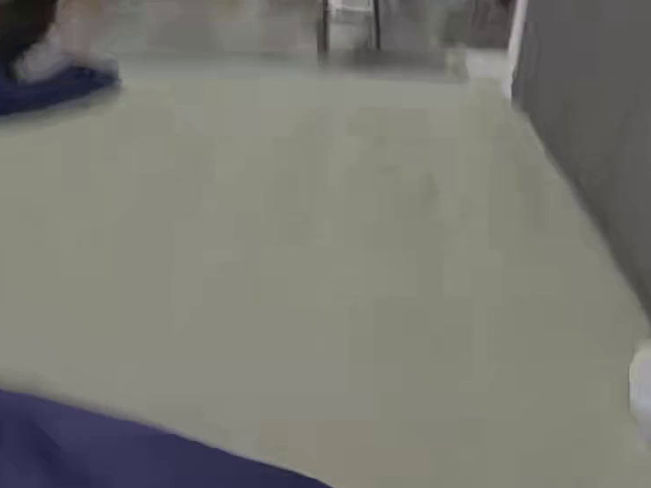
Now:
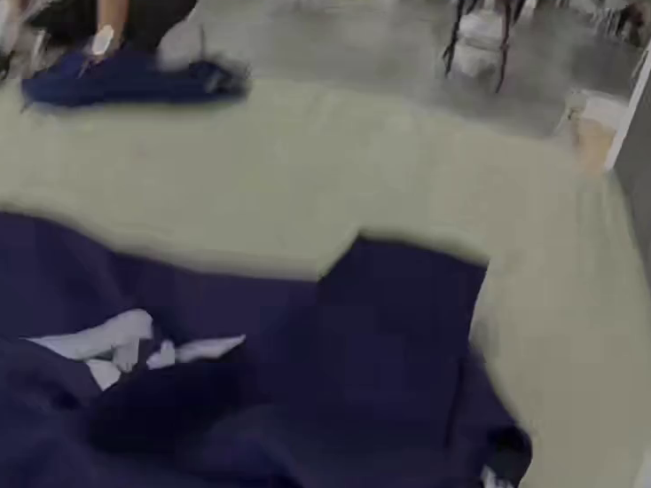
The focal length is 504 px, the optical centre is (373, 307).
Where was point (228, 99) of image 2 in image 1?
[101, 96]
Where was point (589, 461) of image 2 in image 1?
[570, 386]
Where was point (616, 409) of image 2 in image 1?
[582, 324]
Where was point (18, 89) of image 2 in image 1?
out of view
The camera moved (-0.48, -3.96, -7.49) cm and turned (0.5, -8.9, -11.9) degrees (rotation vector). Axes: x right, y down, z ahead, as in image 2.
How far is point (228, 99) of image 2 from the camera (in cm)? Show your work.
Match in image 1: (101, 96)
Lens distortion: too large to triangulate
Estimated depth ≈ 86.0 cm
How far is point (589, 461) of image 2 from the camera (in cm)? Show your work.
Match in image 1: (570, 386)
Lens distortion: too large to triangulate
Estimated depth ≈ 41.0 cm
